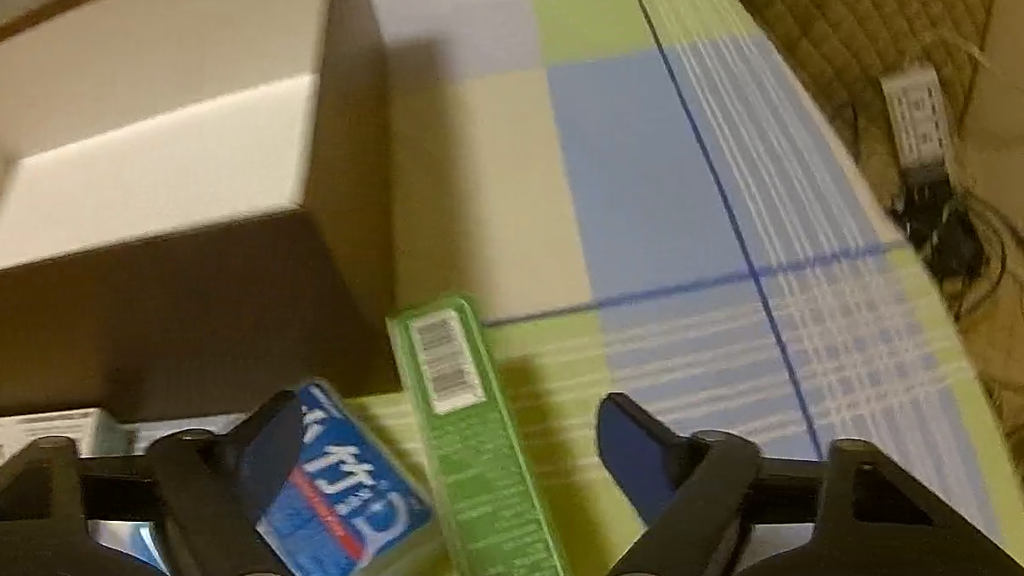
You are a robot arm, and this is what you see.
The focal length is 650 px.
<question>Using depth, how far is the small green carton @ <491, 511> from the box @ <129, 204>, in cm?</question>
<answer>31.9 centimetres</answer>
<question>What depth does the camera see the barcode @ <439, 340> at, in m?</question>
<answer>0.219 metres</answer>
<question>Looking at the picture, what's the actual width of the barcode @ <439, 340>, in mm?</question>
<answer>17 millimetres</answer>
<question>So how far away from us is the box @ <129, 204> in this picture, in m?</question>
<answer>0.382 metres</answer>
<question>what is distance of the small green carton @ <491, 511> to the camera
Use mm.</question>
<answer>178 millimetres</answer>
